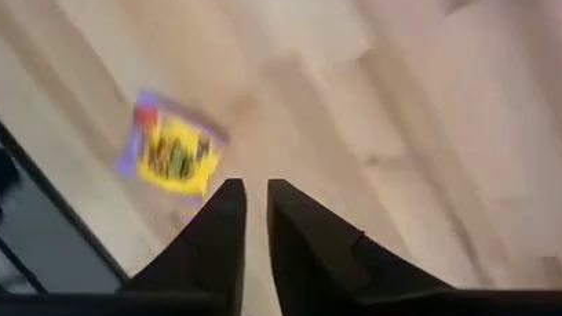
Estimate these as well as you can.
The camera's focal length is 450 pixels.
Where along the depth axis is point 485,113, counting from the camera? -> About 28.1 cm
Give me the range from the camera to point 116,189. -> About 39.0 cm
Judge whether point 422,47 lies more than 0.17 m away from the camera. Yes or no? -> Yes
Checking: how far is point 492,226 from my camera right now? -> About 32.3 cm
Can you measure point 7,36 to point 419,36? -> About 30.4 cm
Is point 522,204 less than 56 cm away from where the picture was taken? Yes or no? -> Yes
